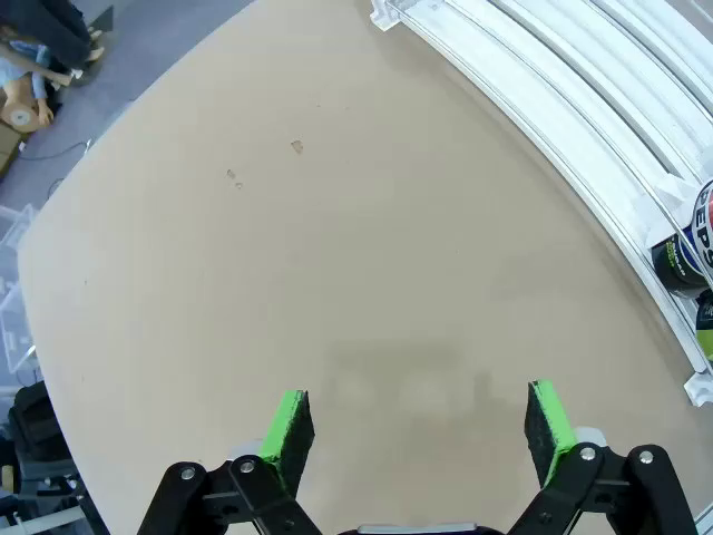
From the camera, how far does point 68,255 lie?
35.0 centimetres

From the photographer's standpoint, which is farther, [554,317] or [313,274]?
[313,274]

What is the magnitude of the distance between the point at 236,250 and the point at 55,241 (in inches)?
10.01

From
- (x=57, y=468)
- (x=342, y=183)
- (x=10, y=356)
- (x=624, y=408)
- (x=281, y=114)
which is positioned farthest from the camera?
(x=10, y=356)

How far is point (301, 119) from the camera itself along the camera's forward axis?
0.965ft

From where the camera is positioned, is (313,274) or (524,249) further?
(313,274)

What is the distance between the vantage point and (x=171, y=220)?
1.031 feet

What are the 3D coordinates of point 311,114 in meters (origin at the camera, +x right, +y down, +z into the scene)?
(-0.033, -0.120, 0.293)

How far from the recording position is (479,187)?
251mm

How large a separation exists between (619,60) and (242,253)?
32.3cm

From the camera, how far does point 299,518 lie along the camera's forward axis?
0.245 ft

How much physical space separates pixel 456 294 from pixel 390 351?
0.055m

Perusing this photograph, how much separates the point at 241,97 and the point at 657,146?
327mm

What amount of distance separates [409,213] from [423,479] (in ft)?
0.570

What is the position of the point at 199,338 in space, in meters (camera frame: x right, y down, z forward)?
(-0.117, 0.051, 0.290)

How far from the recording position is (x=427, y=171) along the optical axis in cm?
26.2

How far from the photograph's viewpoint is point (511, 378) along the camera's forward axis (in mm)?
230

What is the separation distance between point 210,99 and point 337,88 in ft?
0.397

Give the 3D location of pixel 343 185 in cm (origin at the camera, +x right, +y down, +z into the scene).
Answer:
(-0.7, -5.9, 27.7)

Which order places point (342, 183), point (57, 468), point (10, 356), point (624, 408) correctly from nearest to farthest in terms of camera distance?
point (624, 408) < point (342, 183) < point (57, 468) < point (10, 356)

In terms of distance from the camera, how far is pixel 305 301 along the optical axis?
27.2 centimetres

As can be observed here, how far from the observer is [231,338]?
283 mm

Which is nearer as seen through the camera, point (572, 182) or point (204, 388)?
point (572, 182)
